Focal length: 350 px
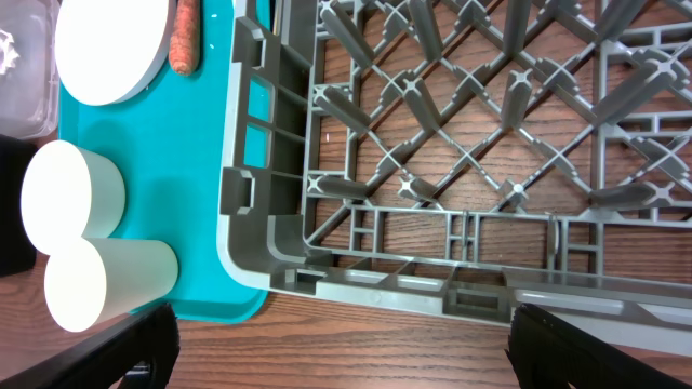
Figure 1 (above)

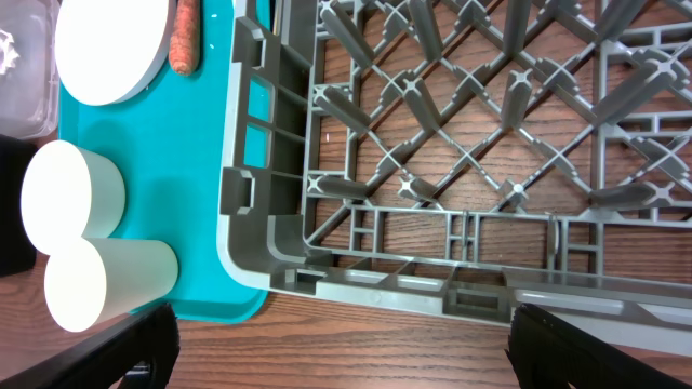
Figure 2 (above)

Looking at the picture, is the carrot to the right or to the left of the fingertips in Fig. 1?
Left
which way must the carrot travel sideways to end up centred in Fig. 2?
Right
